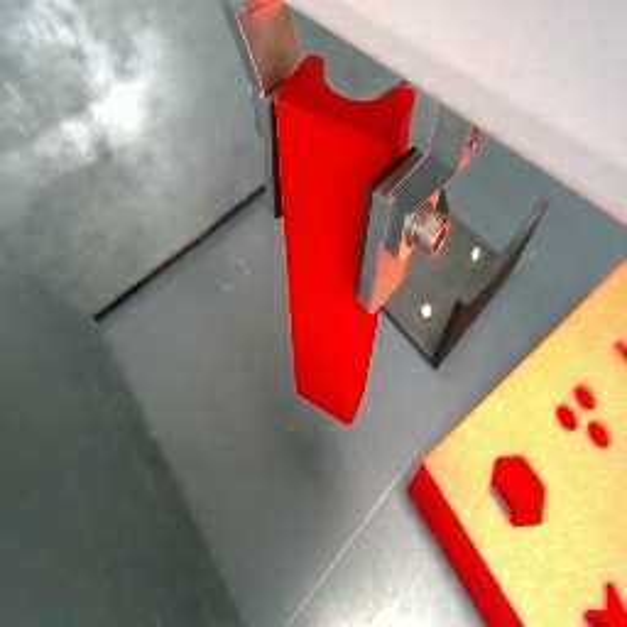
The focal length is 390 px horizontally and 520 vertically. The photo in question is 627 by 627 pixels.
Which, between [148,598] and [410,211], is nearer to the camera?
[410,211]

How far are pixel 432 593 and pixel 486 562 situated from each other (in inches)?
2.12

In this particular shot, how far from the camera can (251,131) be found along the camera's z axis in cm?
39.9

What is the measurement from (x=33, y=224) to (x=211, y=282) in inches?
5.92

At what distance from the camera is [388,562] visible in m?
0.267

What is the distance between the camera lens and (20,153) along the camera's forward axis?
310 millimetres

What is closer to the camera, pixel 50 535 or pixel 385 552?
pixel 50 535

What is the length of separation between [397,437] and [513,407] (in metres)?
0.085

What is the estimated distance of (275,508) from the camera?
282 millimetres

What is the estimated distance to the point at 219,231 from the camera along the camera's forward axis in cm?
39.5

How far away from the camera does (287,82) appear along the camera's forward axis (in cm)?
13.5

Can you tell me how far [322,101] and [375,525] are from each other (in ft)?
0.750

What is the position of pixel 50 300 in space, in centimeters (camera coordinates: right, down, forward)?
(-21.4, -1.0, 31.8)

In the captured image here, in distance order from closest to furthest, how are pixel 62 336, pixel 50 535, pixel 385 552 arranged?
1. pixel 50 535
2. pixel 385 552
3. pixel 62 336

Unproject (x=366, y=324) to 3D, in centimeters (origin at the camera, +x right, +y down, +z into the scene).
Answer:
(2.7, 0.3, 17.4)

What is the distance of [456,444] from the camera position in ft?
0.823

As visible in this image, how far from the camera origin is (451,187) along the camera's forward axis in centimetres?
42.3

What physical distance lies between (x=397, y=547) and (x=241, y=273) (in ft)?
0.739

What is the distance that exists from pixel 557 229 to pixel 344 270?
35.2 cm

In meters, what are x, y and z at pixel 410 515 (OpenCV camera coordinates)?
(0.076, 0.110, 0.280)

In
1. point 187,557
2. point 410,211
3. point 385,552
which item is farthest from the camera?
point 385,552

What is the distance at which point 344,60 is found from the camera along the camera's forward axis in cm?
44.4

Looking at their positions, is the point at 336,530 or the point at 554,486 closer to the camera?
the point at 554,486
